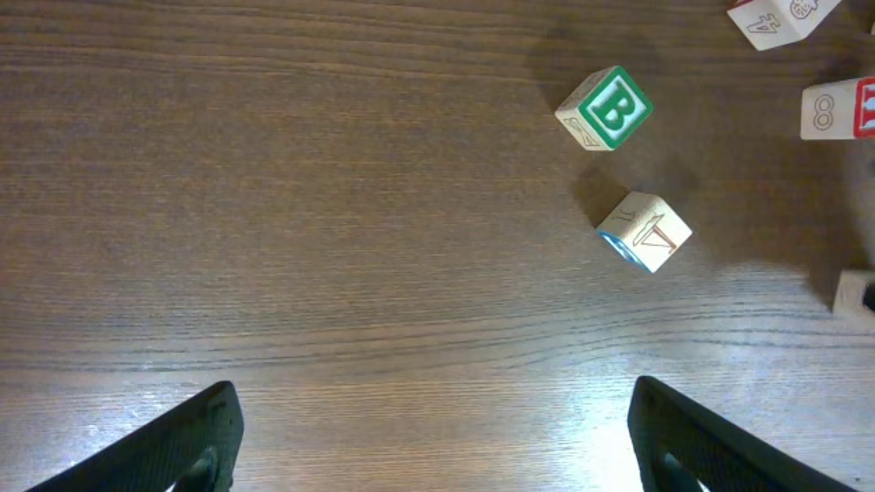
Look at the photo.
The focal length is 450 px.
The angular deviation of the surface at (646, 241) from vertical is 89 deg.
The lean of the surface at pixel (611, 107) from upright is 88 deg.
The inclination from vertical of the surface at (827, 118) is 1 deg.
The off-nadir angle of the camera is 13 deg.
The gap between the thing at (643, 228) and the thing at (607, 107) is 3.5 cm.
